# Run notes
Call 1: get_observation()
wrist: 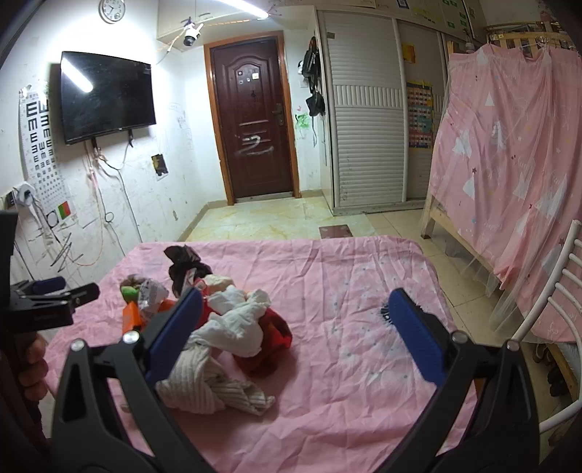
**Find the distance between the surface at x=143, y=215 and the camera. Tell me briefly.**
I'd say 1.37 meters.

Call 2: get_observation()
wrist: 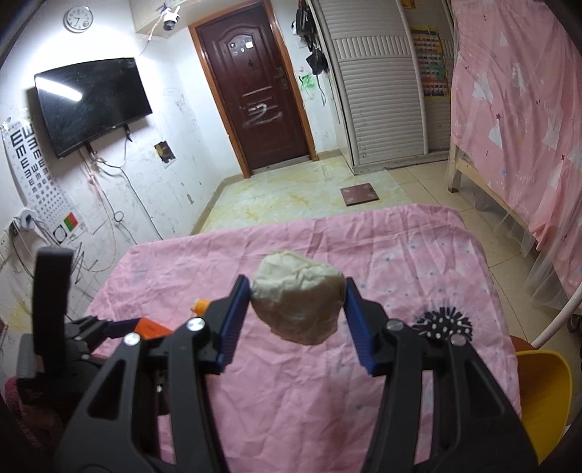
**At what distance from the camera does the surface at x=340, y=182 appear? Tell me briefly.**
1.93 meters or so.

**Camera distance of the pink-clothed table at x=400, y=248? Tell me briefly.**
Roughly 0.21 meters from the viewpoint.

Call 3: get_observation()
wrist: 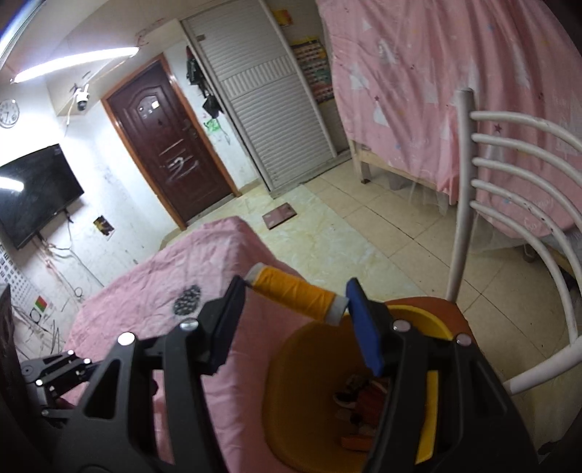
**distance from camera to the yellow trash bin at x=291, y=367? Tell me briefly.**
Somewhere near 0.25 meters.

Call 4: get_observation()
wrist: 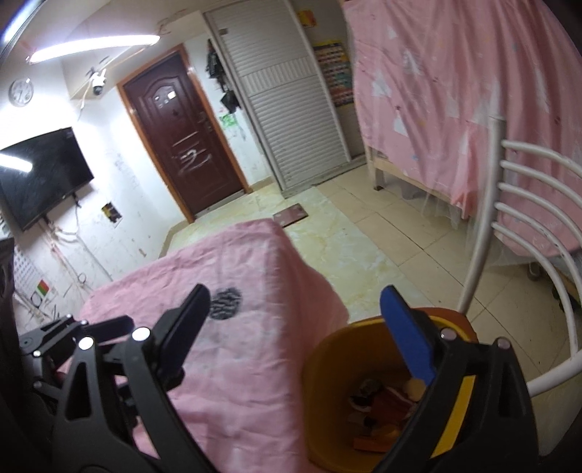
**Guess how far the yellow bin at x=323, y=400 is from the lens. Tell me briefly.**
Somewhere near 0.25 meters.

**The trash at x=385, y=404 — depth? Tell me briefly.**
Its depth is about 0.27 meters.

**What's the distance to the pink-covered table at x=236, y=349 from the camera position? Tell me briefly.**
Maybe 0.19 meters.

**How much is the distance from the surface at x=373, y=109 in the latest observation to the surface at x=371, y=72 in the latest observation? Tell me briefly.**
Estimated: 0.26 meters.

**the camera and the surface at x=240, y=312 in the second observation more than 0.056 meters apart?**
Yes

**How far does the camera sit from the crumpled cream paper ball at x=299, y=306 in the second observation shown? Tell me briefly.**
Approximately 0.10 meters.

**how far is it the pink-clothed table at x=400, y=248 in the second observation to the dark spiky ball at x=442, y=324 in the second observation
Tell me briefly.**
It comes to 0.09 meters.

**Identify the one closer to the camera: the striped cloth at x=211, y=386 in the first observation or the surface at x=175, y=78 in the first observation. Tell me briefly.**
The striped cloth at x=211, y=386 in the first observation, it seems.

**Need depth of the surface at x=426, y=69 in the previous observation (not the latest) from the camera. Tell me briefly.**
About 0.69 meters from the camera.

